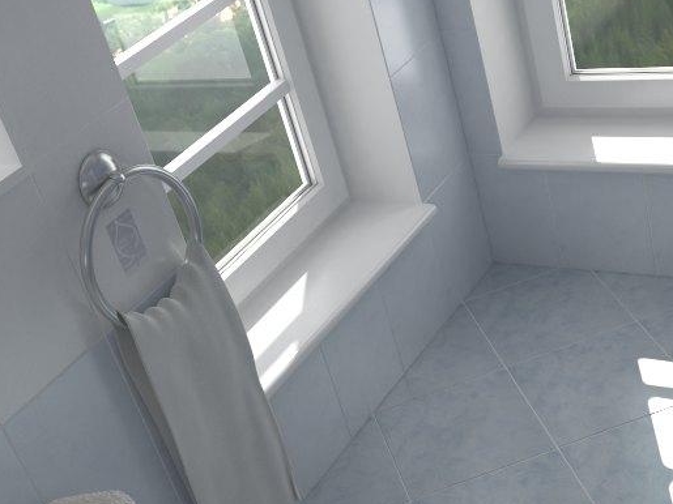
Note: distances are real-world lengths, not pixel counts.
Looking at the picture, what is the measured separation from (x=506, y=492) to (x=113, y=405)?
33.4 inches

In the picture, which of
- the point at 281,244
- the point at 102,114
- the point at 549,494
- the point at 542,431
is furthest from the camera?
the point at 281,244

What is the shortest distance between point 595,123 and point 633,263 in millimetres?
367

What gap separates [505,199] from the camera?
3022 mm

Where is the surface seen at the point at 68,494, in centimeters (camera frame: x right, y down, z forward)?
(-46, 41, 196)

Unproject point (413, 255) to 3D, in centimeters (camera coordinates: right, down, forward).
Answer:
(19, 1, 282)

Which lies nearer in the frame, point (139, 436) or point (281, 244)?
point (139, 436)

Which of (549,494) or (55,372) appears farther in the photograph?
(549,494)

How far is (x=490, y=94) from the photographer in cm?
287

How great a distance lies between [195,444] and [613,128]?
1.40 meters

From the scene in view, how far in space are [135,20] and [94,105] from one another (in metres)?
0.40

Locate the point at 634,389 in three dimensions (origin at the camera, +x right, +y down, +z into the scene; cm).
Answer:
(66, 30, 254)

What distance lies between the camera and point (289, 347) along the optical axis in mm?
2437

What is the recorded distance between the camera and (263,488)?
89.6 inches

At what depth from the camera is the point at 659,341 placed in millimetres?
2668

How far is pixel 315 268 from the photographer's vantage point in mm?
2700

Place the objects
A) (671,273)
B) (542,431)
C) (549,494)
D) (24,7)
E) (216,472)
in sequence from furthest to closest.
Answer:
(671,273) → (542,431) → (549,494) → (216,472) → (24,7)

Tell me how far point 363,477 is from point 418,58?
99cm

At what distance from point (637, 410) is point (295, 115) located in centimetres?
102

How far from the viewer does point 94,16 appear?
1.94 meters

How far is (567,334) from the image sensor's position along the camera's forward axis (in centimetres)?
278

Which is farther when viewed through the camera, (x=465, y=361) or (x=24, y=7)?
(x=465, y=361)

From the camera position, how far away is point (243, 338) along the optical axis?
219 cm
